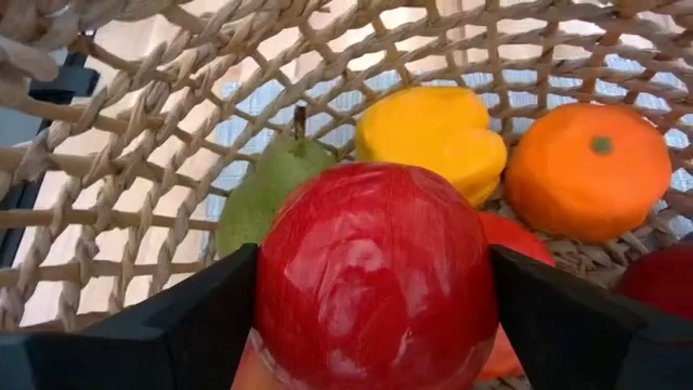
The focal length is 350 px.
Is the red apple positioned less than 5 cm from the arm's fingertips? Yes or no?
Yes.
Please check if the fingers are aligned to the yellow pepper within 2.4 cm. Yes or no?
No.
remaining end effector advance to the yellow pepper? Report lengths in cm.
7.9
